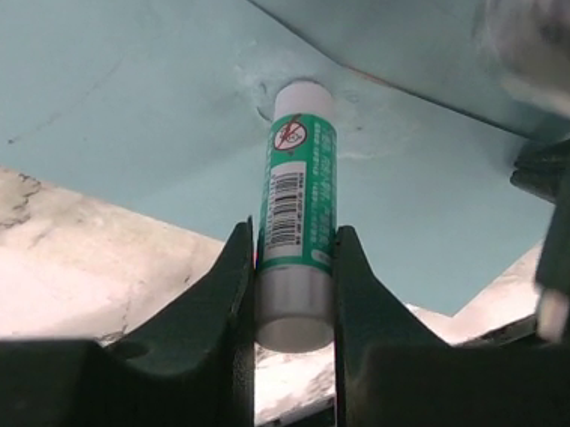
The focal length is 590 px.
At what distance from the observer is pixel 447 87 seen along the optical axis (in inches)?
7.01

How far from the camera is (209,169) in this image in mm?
197

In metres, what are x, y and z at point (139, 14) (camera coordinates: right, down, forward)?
(-0.039, -0.054, 0.157)

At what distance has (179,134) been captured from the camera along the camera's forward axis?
0.186m

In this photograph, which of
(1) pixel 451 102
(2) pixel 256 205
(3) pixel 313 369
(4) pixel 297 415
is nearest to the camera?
(1) pixel 451 102

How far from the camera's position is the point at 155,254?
22.4cm

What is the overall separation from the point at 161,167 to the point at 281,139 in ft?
0.182

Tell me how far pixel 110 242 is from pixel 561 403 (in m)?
0.202

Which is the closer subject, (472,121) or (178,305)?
(178,305)

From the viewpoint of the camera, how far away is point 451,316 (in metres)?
0.264

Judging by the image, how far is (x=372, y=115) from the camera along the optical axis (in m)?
0.184

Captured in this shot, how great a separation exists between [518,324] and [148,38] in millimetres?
209

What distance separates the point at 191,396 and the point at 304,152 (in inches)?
3.95

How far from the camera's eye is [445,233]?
0.225 metres

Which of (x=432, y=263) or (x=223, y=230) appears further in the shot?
(x=432, y=263)

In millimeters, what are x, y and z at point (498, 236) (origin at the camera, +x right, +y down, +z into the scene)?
(84, 9, 228)

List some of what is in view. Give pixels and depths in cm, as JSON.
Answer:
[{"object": "green-and-white glue stick", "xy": [294, 194], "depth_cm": 14.4}]

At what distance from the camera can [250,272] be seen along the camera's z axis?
0.117 m
